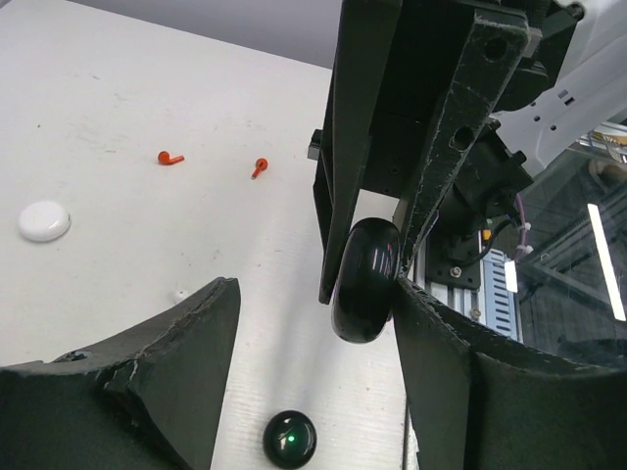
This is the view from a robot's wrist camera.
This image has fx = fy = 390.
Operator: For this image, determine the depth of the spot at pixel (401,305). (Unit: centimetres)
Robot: 12.9cm
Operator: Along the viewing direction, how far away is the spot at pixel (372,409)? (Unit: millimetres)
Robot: 385mm
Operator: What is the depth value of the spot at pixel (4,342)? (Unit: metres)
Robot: 0.362m
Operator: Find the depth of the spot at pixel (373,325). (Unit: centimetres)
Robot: 13.8cm
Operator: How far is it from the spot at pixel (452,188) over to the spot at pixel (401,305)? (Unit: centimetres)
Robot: 37.3cm
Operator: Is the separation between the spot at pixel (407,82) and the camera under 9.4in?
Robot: Yes
